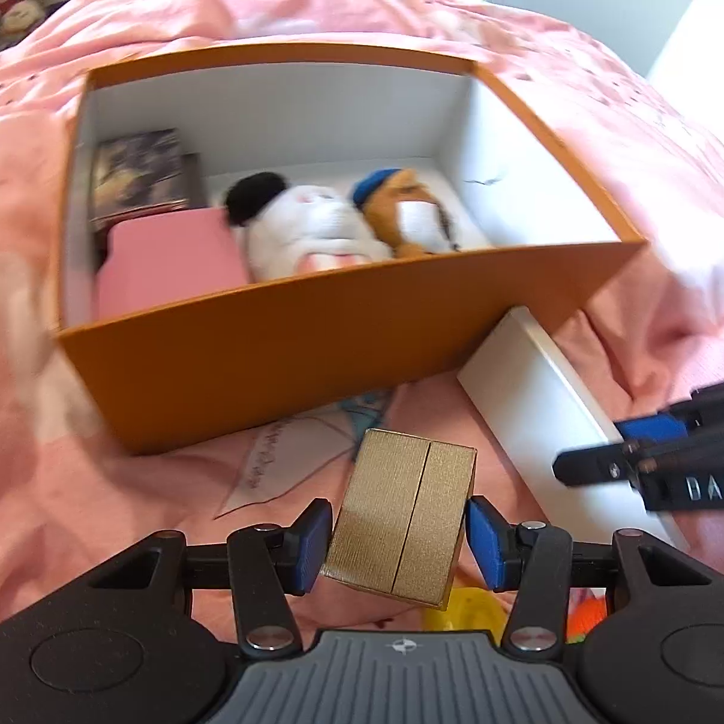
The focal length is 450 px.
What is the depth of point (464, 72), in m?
0.286
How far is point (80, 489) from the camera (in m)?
0.150
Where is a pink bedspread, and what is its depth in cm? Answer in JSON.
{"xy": [29, 493], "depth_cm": 13.3}
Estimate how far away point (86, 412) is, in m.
0.171
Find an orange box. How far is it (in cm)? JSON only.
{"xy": [196, 369], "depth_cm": 15.2}
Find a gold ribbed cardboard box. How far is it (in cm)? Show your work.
Position in the image: (399, 529)
Opposite edges: (343, 501), (463, 530)
Apparent size = sqrt((463 - 343)^2 + (530 - 501)^2) = 123 px
Actual size: about 4.1 cm
Distance = focal length * actual size / apparent size = 450 * 4.1 / 123 = 15.0 cm
